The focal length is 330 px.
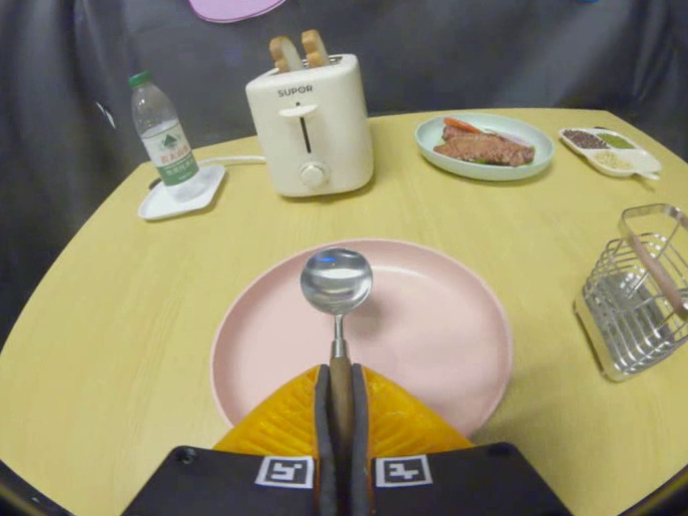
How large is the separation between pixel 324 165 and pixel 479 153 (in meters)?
0.195

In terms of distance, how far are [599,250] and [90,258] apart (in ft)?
2.184

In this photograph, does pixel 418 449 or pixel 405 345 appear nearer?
pixel 418 449

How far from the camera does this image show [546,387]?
0.183 m

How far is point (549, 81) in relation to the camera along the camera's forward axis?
54.2 cm

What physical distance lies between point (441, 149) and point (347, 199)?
0.156 meters

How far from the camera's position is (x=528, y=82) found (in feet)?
1.838

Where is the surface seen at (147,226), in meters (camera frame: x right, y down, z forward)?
(-0.299, -0.052, 0.431)

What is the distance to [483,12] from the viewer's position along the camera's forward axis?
45.5cm

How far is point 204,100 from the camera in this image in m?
0.645

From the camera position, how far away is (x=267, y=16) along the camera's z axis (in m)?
0.499

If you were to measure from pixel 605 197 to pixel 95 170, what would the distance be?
1107 millimetres

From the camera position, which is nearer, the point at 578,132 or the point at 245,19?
the point at 578,132

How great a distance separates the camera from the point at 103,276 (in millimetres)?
352

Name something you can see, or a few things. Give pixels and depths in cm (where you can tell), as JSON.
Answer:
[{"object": "wire cutlery holder", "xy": [637, 307]}, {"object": "pink plate", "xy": [438, 328], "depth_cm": 23.2}, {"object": "divided condiment dish", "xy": [611, 150], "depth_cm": 36.0}, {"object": "table", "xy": [119, 317], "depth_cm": 29.3}, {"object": "spoon", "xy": [337, 279], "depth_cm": 19.8}, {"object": "water bottle", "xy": [164, 138]}]

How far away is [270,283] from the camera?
269 millimetres

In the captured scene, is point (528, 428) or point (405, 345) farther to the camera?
point (405, 345)

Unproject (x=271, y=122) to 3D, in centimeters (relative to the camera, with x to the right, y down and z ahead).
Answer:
(-7.9, -16.7, 31.9)
